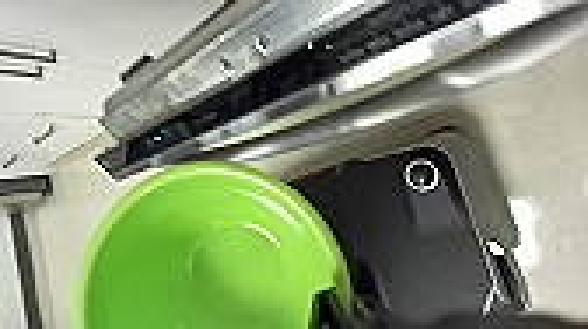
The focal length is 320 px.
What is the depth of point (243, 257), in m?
0.209
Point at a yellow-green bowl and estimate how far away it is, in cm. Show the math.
Pixel: (211, 250)
Opposite edges: (89, 245), (337, 245)
Size in the image = 337 − 89 = 248 px
True size ≈ 15.6 cm
Distance = focal length × true size ÷ size in the image = 320 × 15.6 ÷ 248 = 20.1 cm
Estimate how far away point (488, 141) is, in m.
0.724
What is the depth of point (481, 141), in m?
0.732
